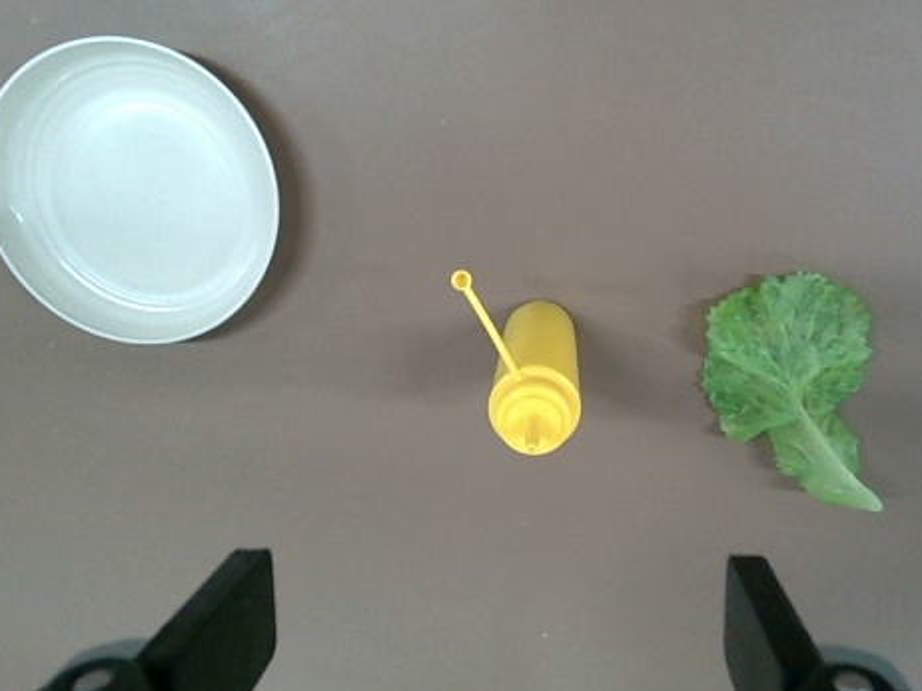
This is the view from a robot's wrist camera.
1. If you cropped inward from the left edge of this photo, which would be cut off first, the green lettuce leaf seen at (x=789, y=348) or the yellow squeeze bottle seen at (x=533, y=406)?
the yellow squeeze bottle
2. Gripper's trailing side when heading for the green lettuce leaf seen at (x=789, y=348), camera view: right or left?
left
